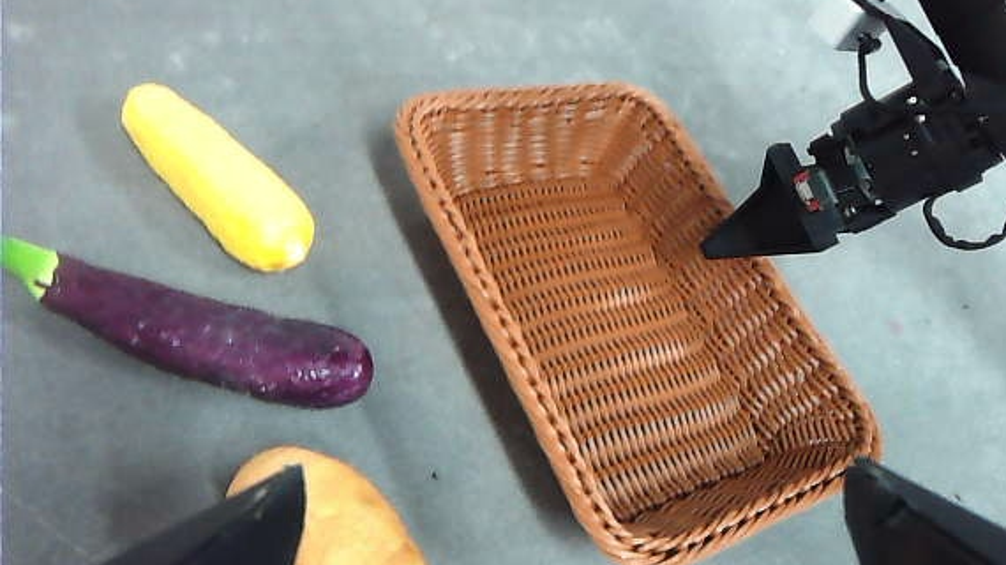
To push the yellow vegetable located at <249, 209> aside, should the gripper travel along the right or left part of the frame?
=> left
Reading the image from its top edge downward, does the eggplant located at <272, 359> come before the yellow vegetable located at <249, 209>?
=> no
